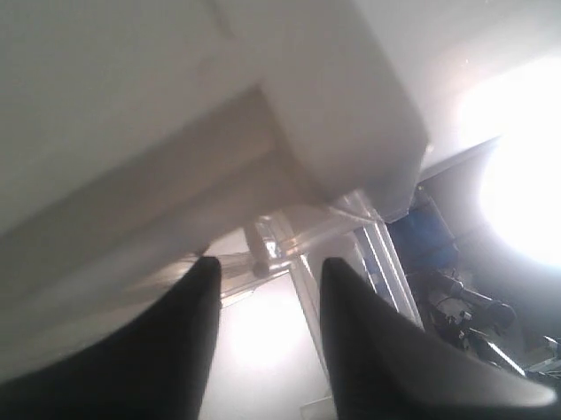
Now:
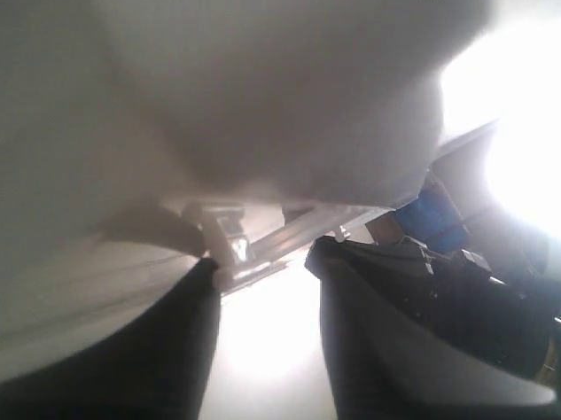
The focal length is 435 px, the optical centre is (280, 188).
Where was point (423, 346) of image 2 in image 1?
on the gripper
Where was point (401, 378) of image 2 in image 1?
on the gripper
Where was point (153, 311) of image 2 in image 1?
on the gripper
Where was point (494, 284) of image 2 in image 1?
[471, 292]
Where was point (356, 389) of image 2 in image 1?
on the gripper
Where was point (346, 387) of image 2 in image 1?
on the gripper
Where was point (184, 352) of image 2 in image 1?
on the gripper
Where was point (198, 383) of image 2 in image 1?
on the gripper
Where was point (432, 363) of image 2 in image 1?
on the gripper
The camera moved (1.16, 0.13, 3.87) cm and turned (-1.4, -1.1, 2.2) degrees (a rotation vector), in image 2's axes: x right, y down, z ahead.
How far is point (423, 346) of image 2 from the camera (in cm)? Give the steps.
Match in image 1: it moves with the camera, so can't triangulate
Depth ≈ 7.4 cm
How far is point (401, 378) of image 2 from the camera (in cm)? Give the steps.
Match in image 1: it moves with the camera, so can't triangulate
Depth ≈ 6.1 cm
